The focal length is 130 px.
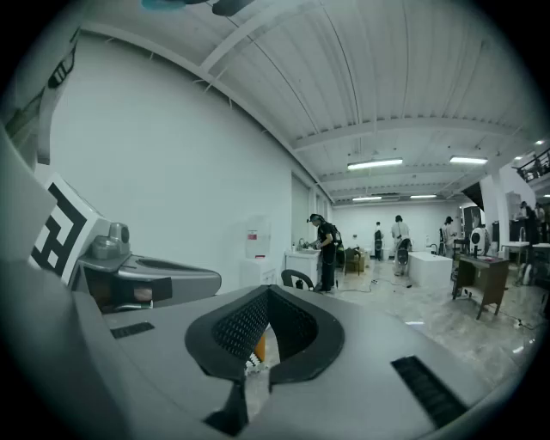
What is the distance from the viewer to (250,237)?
53.52 inches

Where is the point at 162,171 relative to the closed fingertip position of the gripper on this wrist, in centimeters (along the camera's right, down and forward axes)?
(-87.0, -43.1, 69.6)

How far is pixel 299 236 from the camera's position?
309.7cm

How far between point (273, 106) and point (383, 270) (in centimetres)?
471.5

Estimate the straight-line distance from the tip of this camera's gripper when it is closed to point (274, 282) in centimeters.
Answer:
144.3

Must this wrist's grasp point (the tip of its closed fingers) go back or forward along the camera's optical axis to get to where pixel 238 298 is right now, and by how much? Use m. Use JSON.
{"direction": "back", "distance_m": 0.027}

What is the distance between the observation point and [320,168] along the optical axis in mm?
3320

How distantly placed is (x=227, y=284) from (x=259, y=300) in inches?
54.92

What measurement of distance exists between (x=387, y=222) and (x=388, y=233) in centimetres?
44.4

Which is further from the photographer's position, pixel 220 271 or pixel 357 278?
pixel 357 278

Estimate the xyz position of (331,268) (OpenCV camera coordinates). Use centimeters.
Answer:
(105.0, 91.0, 221.6)

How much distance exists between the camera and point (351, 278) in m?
2.822

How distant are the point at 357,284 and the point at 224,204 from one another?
118.05 inches

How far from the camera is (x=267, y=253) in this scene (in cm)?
138.9

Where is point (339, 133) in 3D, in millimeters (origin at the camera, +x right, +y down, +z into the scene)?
(1099, -1446, 1823)

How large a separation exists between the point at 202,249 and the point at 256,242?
1.752 ft

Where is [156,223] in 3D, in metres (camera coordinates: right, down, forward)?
(-0.872, 0.026, 0.771)

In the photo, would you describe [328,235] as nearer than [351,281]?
Yes

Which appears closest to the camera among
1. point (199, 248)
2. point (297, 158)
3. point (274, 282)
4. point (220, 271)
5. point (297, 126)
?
point (199, 248)

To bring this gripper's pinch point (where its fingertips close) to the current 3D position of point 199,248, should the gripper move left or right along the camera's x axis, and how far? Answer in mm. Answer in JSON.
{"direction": "left", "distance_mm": 655}

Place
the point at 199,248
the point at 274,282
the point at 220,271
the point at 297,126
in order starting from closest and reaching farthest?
the point at 199,248 < the point at 220,271 < the point at 274,282 < the point at 297,126

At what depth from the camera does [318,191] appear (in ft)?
13.575

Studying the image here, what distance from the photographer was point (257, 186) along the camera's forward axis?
1.720 metres

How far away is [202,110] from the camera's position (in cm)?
102.8

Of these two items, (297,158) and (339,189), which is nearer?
(297,158)

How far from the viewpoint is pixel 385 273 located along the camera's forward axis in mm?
2723

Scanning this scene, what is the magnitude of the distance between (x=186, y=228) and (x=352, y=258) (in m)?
3.885
